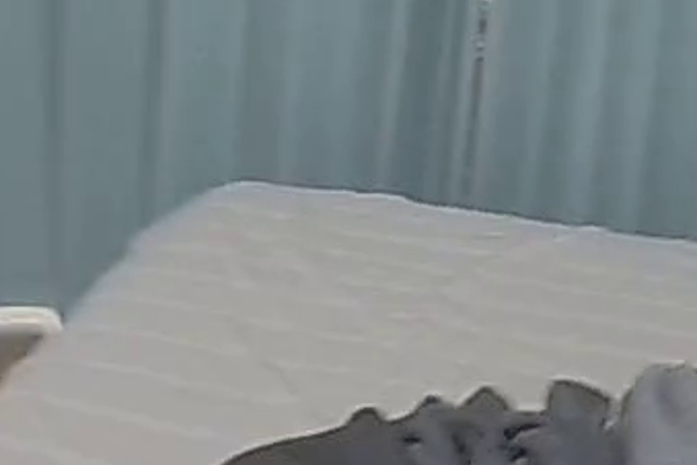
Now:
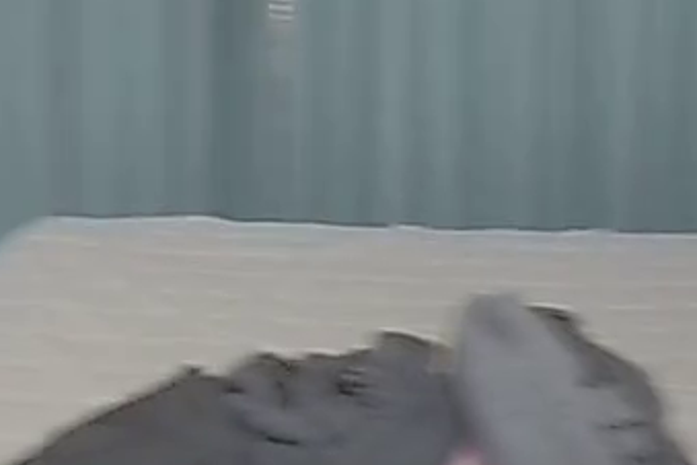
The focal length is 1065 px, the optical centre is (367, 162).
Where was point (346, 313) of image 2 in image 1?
[524, 326]
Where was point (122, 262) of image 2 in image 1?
[308, 238]
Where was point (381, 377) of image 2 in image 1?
[554, 440]
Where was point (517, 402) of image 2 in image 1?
out of view
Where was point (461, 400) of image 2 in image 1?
out of view
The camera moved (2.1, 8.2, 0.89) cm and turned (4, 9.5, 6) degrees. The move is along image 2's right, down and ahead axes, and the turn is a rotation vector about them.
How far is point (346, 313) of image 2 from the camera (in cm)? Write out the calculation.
In image 1: (524, 326)
Lens distortion: small
Without the rotation = (524, 326) rotated by (-4, -9.5, -6) degrees = (368, 392)
Shift in y = 392 - 313 = 79 px
Pixels from centre = 392 - 162 = 230 px
Depth = (focal length * move down - pixels from centre * move ahead) / shift = (1065 * 8.2 - 230 * 0.89) / 79 = (8733 - 204.7) / 79 = 8528.3 / 79 = 108.0 cm
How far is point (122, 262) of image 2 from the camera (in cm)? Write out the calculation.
In image 1: (308, 238)
Lens distortion: small
Without the rotation = (308, 238) rotated by (-4, -9.5, -6) degrees = (139, 331)
Shift in y = 331 - 262 = 69 px
Pixels from centre = 331 - 162 = 169 px
Depth = (focal length * move down - pixels from centre * move ahead) / shift = (1065 * 8.2 - 169 * 0.89) / 69 = (8733 - 150.41) / 69 = 8582.59 / 69 = 124.4 cm
